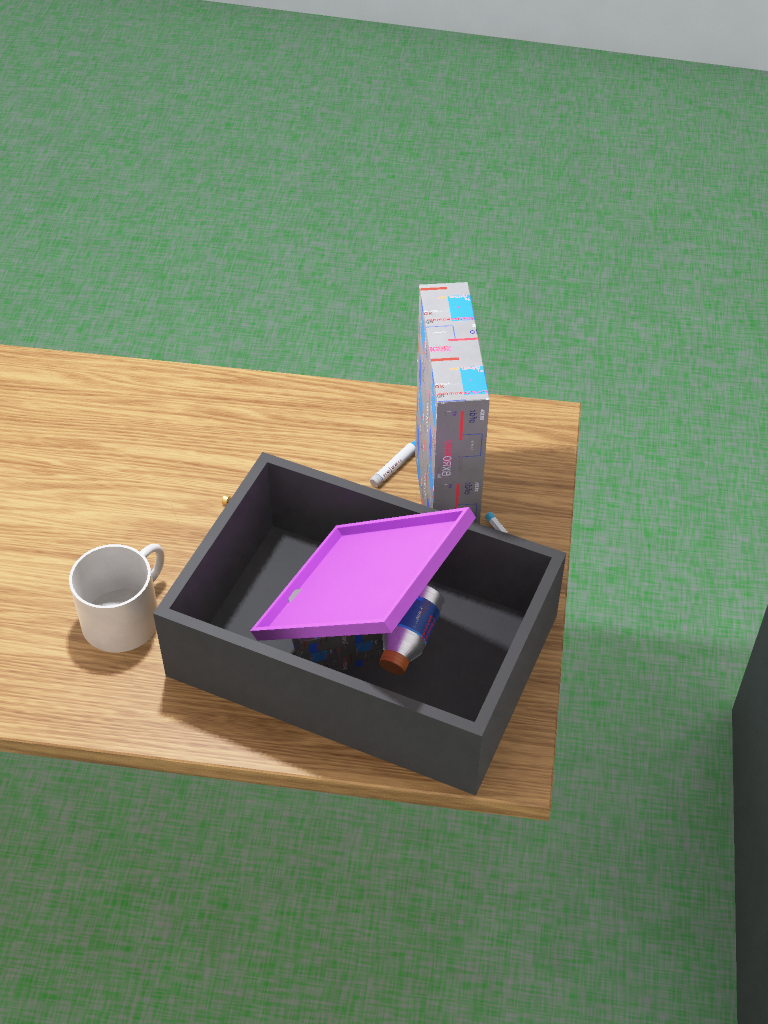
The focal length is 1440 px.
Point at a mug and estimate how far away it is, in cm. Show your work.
Location: (115, 585)
Edge pixels: (117, 544), (117, 651)
Size in the image = 651 - 544 = 107 px
Real size ~ 12.3 cm
Distance from the camera = focal length * real size / size in the image = 1440 * 12.3 / 107 = 165.5 cm
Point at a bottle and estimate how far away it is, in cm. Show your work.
Location: (411, 632)
Edge pixels: (382, 667), (442, 598)
Size in the image = sqrt((442 - 382)**2 + (667 - 598)**2) = 91 px
Real size ~ 10.2 cm
Distance from the camera = focal length * real size / size in the image = 1440 * 10.2 / 91 = 161.4 cm
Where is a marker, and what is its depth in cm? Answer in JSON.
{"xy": [393, 465], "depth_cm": 184.1}
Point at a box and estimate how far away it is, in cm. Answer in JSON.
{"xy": [450, 400], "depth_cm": 152.9}
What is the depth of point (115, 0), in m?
3.909
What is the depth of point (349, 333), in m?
3.050
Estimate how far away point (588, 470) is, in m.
2.797
